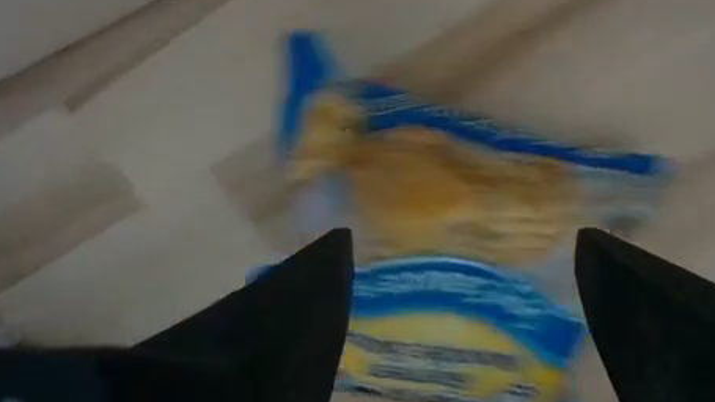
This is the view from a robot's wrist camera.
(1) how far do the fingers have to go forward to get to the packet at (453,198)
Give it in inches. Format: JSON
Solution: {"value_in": 1.9}
